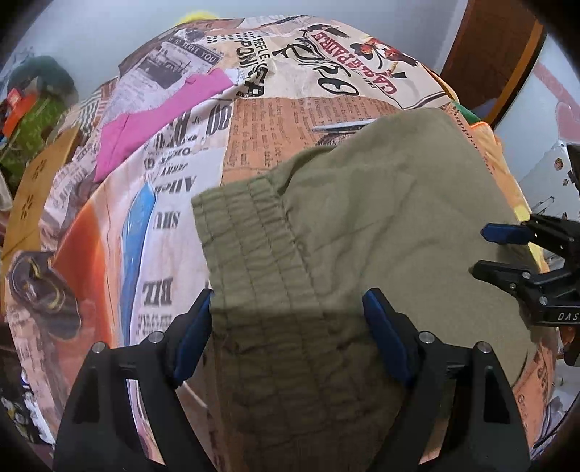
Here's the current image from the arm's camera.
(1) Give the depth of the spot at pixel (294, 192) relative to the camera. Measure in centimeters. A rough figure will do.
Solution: Approx. 13 centimeters
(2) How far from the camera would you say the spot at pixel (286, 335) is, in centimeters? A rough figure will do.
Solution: Approx. 9 centimeters
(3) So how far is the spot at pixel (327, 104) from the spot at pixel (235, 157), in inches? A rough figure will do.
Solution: Approx. 7 inches
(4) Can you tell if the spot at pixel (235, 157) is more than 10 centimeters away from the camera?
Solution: Yep
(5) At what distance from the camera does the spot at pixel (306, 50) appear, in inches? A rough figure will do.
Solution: Approx. 14 inches
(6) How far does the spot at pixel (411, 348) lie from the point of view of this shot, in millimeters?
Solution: Approx. 65 millimeters
